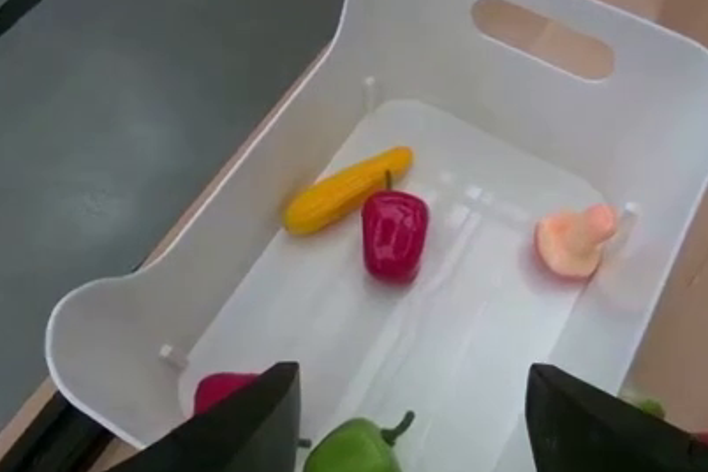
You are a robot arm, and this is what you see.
In camera coordinates, the white bin seen at (680, 157) has a depth of 19.7 centimetres.
Horizontally, the white bin seen at (680, 157) is offset from the gripper to the right.
As shown by the wrist cam, the gripper reaches the white bin seen at (680, 157) in aim by moving up.
